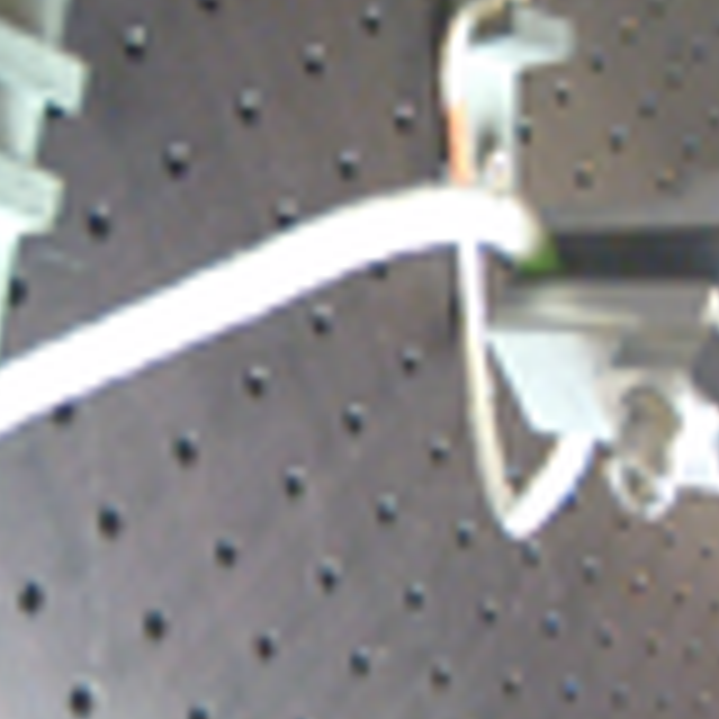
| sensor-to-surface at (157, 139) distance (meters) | 0.233 |
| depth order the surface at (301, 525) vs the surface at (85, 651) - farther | surface at (301, 525) |
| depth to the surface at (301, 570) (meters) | 0.264 |
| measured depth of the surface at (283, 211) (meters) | 0.264 |
